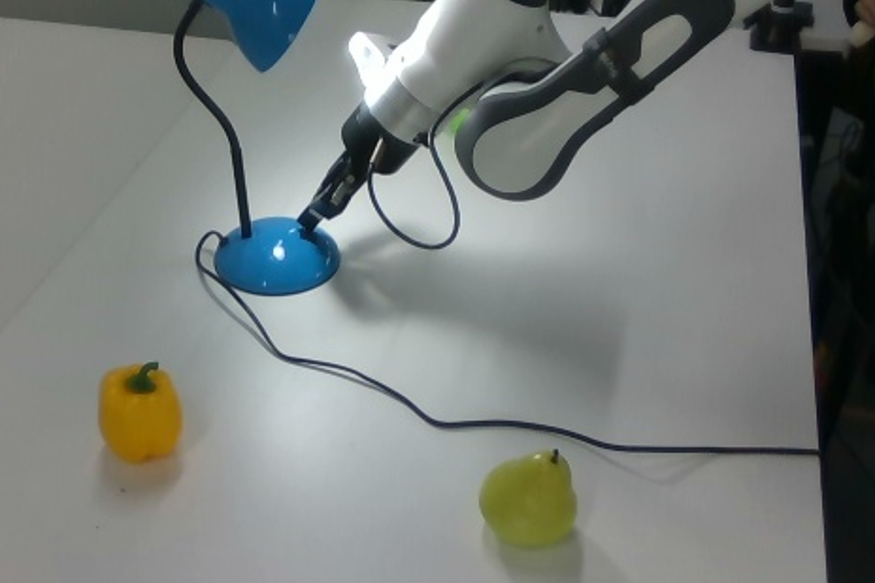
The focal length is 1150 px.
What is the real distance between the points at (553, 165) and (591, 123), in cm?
4.8
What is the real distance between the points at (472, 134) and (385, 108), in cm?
12.6
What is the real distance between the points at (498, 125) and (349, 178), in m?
0.218
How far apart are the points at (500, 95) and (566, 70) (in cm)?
6.9
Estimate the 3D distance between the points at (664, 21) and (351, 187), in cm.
36.2
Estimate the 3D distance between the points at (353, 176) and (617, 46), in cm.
31.8
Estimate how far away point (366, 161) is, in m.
1.145
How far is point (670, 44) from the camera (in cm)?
91.3
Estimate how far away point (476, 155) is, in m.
0.999
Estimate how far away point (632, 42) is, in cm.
92.0
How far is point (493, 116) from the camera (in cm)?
98.5
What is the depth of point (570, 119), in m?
0.961
